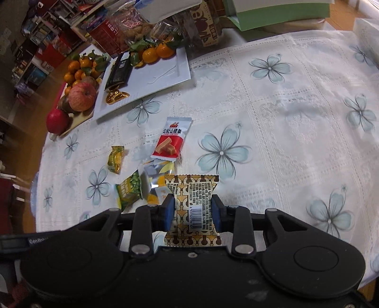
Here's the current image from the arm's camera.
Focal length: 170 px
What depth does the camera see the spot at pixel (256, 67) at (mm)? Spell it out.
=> Two hundred seventy-five millimetres
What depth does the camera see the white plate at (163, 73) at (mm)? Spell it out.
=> Three hundred forty-five millimetres
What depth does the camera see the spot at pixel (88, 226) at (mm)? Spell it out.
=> Seventy millimetres
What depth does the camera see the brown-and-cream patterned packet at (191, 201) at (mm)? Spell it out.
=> One hundred forty-two millimetres
